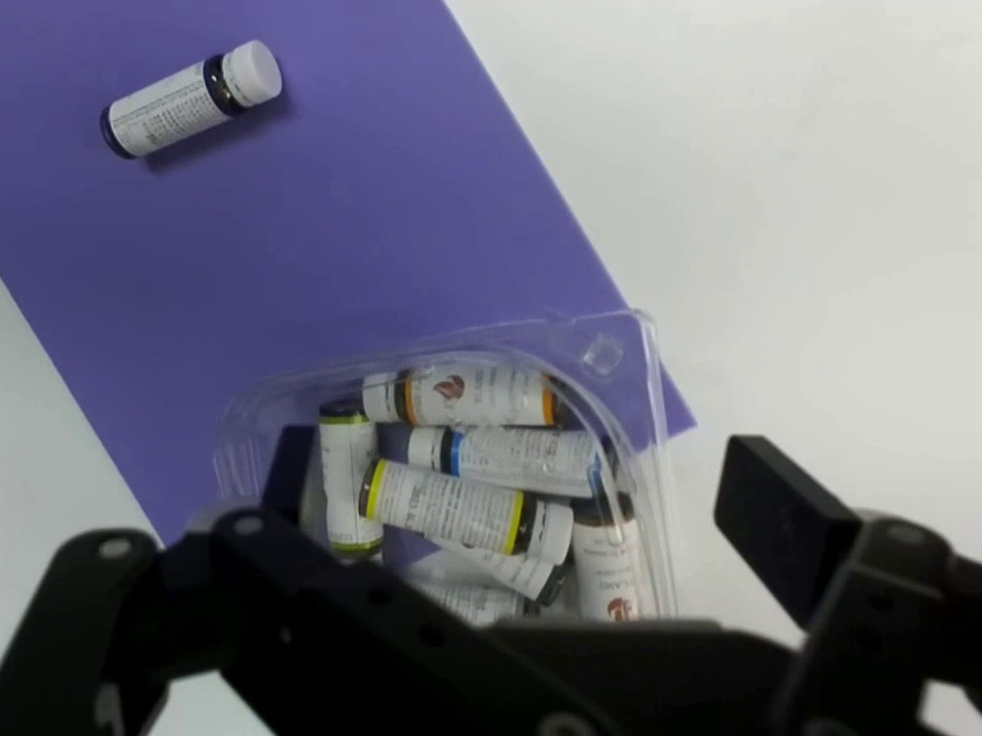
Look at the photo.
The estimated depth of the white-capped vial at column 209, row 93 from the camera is 12 inches.
